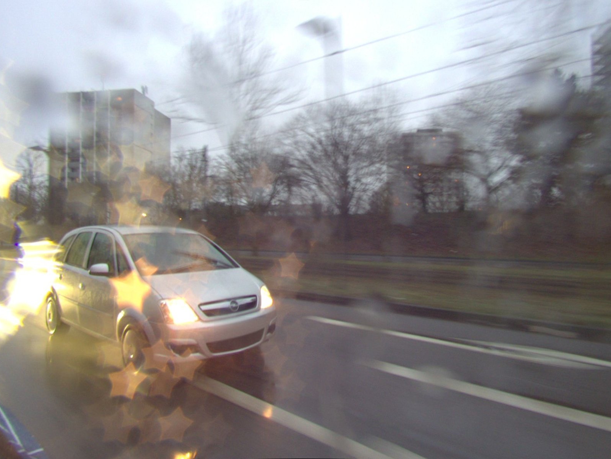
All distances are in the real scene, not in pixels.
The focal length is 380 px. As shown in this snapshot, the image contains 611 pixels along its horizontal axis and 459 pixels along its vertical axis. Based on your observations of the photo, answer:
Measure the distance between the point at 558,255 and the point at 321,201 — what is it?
24390mm

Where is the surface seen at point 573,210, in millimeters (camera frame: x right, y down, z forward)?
(20247, -1410, 28634)

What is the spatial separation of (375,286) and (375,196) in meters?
36.2

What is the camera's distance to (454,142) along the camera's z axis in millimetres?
26218

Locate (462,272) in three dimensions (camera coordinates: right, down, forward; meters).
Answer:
(5.13, 1.37, 12.42)

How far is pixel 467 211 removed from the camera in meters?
34.4

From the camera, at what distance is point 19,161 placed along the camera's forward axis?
23.8m

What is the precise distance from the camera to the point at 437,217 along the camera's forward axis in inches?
1384

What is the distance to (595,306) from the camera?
6.37 meters

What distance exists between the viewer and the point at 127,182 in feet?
128

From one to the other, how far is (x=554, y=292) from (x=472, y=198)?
94.9 ft

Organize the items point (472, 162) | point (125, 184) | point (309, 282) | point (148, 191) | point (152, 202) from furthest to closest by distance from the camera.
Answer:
point (152, 202), point (148, 191), point (125, 184), point (472, 162), point (309, 282)

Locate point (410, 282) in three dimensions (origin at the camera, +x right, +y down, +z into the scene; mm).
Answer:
(2704, 1309, 9754)

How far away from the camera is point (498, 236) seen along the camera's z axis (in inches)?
1133

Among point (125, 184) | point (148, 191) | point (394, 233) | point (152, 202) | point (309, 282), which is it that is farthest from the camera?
point (152, 202)

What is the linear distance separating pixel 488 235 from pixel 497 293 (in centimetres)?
2290

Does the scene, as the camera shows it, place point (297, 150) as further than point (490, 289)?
Yes

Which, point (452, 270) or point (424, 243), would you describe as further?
point (424, 243)

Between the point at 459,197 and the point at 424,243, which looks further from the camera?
the point at 459,197

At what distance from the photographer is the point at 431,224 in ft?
112

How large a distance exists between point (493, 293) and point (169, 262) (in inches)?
248

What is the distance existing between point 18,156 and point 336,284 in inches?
979

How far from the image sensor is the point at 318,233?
3961 centimetres
